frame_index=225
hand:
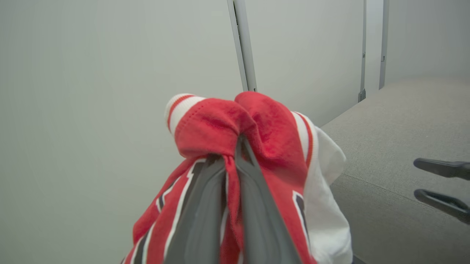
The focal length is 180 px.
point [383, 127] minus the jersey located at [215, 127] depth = 43.4 centimetres
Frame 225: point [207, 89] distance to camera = 64.3 centimetres
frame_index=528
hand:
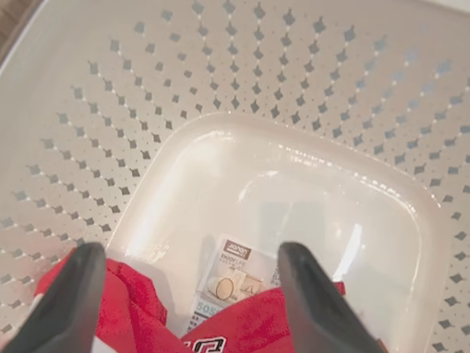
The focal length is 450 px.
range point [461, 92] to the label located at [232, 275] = 15.6 centimetres
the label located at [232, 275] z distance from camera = 27.3 centimetres
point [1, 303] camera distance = 20.6 centimetres
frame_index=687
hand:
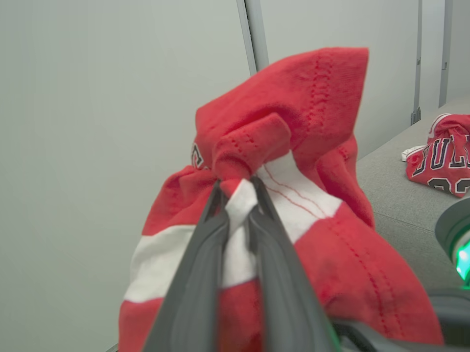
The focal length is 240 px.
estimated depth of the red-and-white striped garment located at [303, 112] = 9.1 centimetres
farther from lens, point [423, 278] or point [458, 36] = point [458, 36]
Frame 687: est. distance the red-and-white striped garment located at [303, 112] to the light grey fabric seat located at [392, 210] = 44.3 centimetres
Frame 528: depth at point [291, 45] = 21.2 centimetres
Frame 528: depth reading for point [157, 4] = 19.6 centimetres
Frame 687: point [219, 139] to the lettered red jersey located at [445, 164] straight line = 48.9 centimetres
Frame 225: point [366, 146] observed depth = 46.4 centimetres
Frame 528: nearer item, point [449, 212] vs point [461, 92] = point [461, 92]
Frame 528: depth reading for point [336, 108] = 23.9 centimetres
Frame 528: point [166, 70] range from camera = 23.6 centimetres
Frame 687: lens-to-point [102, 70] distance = 47.9 centimetres
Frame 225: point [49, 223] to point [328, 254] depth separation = 32.9 centimetres
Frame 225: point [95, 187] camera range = 49.2 centimetres
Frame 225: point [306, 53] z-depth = 92.8 centimetres
